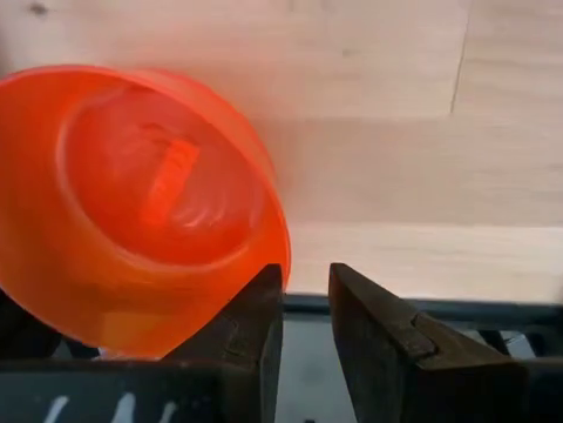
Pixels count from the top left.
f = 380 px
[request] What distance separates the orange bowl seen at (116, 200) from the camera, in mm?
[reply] 165
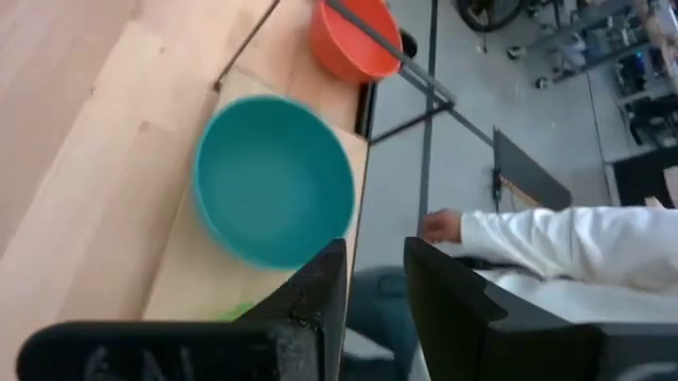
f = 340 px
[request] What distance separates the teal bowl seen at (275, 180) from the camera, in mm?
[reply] 331
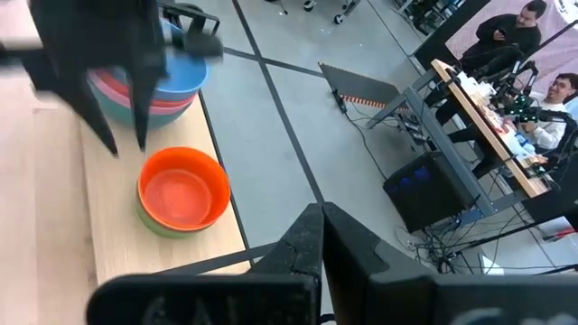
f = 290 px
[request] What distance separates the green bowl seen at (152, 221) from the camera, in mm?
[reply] 364
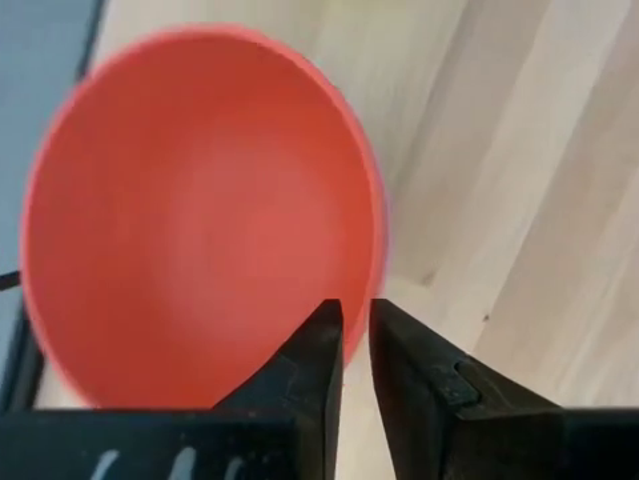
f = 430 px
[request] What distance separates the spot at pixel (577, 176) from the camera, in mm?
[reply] 283
